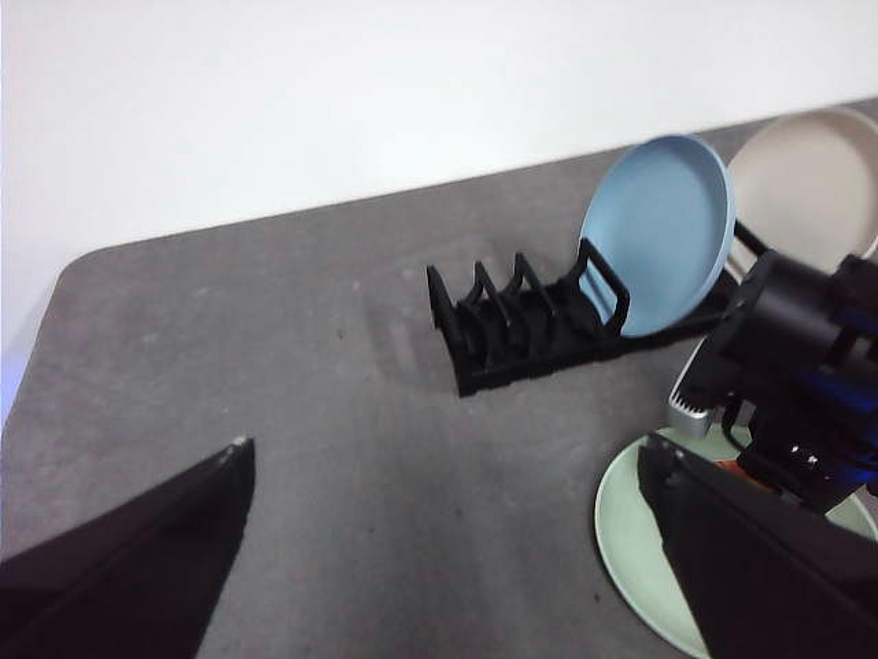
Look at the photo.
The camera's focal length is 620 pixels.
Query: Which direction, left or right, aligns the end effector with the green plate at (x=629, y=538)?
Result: right
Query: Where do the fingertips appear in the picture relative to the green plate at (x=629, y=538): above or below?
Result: above
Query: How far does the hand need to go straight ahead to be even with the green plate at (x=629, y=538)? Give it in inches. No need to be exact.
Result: about 11in
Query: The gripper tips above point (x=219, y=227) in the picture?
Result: no
